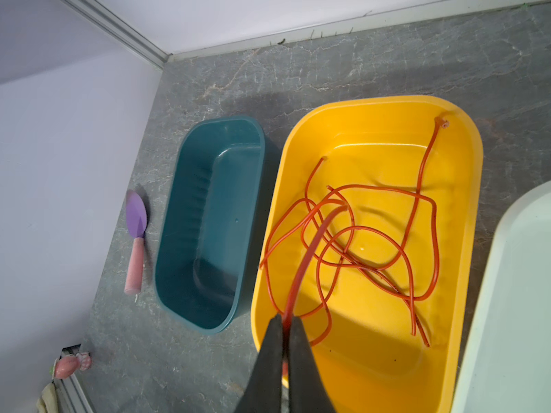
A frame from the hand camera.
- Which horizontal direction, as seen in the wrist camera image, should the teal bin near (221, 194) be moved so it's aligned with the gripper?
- Right
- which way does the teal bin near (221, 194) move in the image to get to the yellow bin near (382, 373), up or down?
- Down
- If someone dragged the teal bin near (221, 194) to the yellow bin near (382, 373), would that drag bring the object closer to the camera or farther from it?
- Closer
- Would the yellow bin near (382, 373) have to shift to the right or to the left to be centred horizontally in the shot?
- Left
